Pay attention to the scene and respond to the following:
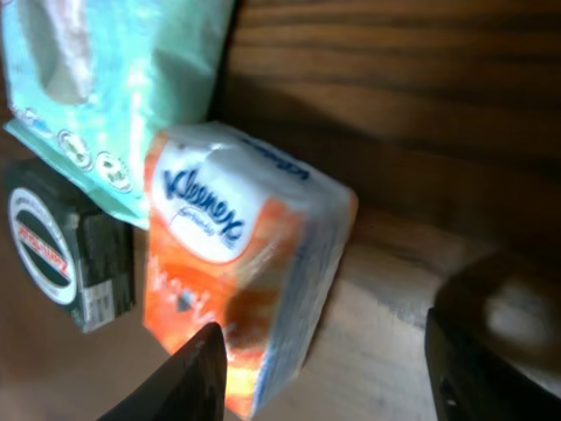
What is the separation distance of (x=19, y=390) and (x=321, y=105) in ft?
1.54

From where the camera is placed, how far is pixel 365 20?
0.08 metres

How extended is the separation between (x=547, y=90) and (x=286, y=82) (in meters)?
0.06

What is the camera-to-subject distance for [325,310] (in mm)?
116

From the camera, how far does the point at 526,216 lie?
7.4cm

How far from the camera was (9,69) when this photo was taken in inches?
4.90

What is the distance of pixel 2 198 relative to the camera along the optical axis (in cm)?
27.2

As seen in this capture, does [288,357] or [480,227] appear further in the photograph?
[288,357]

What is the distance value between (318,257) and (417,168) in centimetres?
3.1

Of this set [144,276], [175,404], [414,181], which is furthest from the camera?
[144,276]

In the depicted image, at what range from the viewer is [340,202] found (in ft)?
0.30

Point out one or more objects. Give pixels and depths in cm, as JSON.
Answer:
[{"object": "green tin", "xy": [60, 253], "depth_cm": 16.7}, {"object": "wipes pouch", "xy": [118, 81], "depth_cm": 10.2}, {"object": "tissue pack", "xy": [246, 234], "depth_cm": 8.6}, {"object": "desk", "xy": [527, 139], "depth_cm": 7.0}]

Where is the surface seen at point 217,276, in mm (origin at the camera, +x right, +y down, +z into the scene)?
(-15, 16, 94)

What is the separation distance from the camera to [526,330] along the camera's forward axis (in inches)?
3.14

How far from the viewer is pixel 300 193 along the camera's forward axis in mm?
84

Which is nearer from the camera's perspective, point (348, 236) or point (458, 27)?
point (458, 27)

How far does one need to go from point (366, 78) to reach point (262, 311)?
0.199ft

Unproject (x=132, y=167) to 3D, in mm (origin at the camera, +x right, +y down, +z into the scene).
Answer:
(-42, -12, 112)
